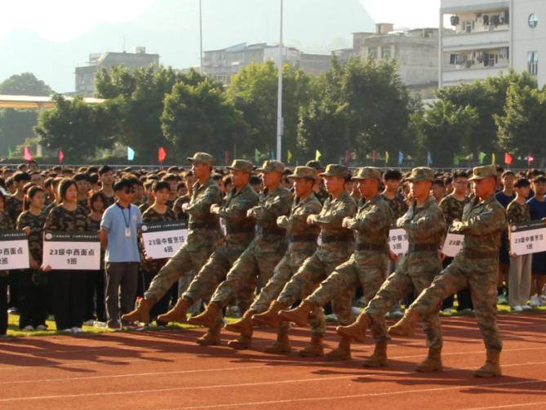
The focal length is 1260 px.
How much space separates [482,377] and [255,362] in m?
2.80

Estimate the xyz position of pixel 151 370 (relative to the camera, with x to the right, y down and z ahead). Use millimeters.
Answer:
(-1328, 1810, 14029)

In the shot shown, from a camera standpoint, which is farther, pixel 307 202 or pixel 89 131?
pixel 89 131

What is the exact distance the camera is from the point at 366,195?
14.3m

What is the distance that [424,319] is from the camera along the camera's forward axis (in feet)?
43.8

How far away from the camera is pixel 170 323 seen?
60.2 ft

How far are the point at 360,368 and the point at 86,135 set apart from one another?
6386 centimetres

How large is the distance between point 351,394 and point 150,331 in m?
5.93

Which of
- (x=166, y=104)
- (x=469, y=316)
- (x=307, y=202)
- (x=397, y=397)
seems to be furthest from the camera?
(x=166, y=104)

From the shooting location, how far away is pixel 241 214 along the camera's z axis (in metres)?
15.7

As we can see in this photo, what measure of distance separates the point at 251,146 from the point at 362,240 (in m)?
63.1

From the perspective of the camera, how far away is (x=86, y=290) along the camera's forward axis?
18243 mm

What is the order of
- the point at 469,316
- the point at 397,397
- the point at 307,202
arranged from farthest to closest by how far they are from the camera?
the point at 469,316
the point at 307,202
the point at 397,397

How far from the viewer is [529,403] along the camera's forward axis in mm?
11844

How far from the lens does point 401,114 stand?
79.1 metres

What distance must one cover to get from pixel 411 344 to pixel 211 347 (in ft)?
8.40

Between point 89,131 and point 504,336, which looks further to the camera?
point 89,131

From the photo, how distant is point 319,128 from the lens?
77364 mm

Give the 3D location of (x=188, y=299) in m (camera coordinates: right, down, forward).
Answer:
(-1.02, 1.15, 15.60)

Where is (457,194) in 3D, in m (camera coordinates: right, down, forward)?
(2.89, -0.16, 19.68)

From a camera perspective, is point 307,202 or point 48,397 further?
point 307,202

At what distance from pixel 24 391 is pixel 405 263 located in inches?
166

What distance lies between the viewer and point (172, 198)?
1959 cm
